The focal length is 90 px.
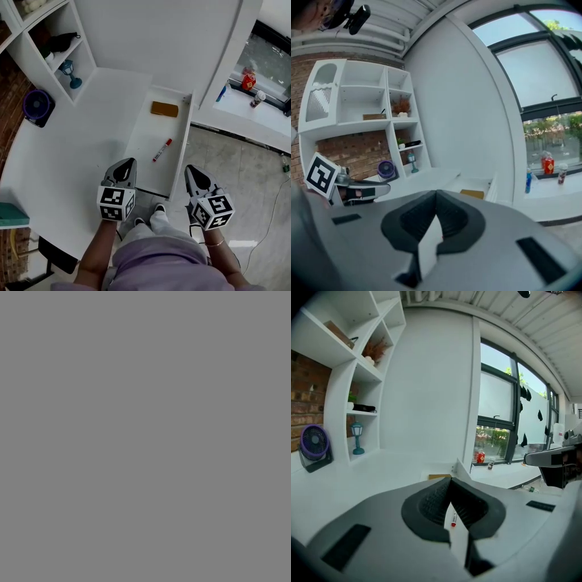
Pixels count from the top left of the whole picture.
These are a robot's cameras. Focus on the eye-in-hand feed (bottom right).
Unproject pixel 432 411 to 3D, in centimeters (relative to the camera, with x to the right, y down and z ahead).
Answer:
(-3.3, -21.1, 70.2)

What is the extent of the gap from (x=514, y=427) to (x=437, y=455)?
1.354 m

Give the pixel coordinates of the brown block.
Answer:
(437,476)

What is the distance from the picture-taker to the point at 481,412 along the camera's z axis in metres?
1.014

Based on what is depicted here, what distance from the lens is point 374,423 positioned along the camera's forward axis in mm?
548

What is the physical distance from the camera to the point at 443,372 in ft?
2.149

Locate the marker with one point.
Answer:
(453, 520)

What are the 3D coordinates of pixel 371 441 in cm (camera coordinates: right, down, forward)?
(-47.2, 3.6, 56.5)

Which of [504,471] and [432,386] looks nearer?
[432,386]

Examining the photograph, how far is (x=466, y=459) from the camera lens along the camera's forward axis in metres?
0.812

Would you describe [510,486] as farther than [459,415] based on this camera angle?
Yes

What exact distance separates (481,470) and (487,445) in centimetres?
40.3

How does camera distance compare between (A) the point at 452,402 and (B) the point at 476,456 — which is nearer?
(A) the point at 452,402

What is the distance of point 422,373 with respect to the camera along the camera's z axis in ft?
2.079

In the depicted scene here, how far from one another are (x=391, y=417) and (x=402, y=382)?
0.301 m

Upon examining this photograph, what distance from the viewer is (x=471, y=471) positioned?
3.251 ft

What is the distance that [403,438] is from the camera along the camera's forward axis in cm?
70.4

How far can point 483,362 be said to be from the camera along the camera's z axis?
91.5 cm

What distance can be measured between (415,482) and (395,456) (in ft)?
0.952
